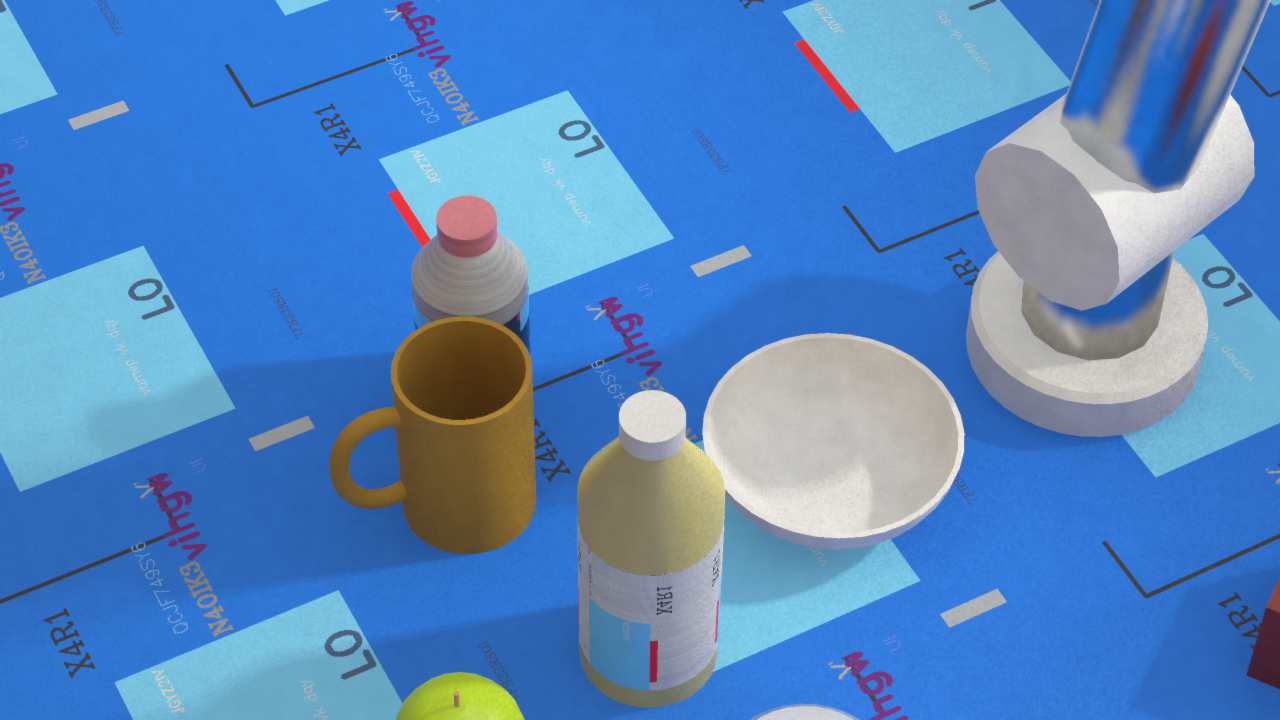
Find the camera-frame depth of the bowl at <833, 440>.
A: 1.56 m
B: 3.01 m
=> A
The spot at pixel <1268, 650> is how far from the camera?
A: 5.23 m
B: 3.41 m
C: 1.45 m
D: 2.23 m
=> C
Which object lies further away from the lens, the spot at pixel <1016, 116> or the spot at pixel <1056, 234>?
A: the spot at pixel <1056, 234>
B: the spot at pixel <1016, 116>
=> B
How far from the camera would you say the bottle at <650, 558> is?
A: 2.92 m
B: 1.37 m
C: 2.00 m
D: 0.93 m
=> B
